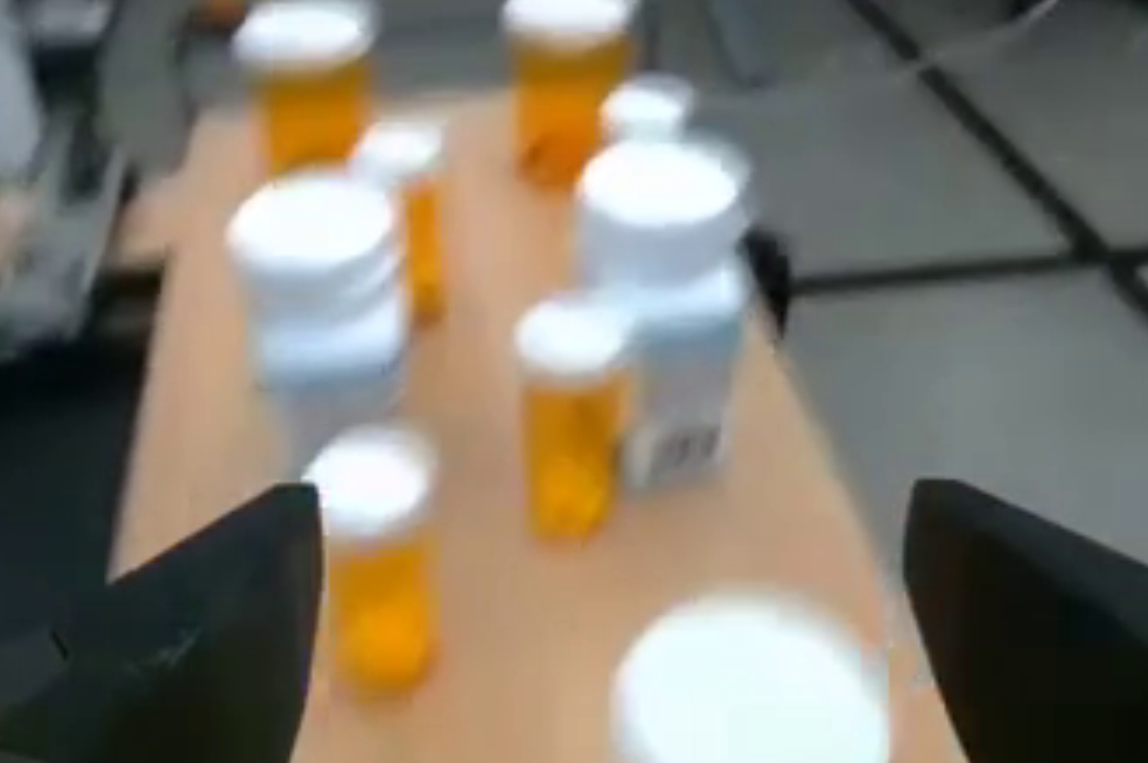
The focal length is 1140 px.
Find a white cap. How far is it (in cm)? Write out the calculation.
Pixel: (750, 687)
Opposite edges: (614, 726), (887, 726)
Size in pixels = 887 - 614 = 273 px
Real size ≈ 4.4 cm
Depth = focal length * real size / size in pixels = 1140 * 4.4 / 273 = 18.4 cm
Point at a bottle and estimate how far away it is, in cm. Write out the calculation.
Pixel: (313, 239)
Opposite edges: (249, 330), (403, 298)
Size in pixels = sqrt((403 - 249)^2 + (330 - 298)^2) = 157 px
Real size ≈ 3.7 cm
Depth = focal length * real size / size in pixels = 1140 * 3.7 / 157 = 26.9 cm
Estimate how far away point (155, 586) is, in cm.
8.1
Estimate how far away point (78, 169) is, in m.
0.683
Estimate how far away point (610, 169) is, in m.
0.287
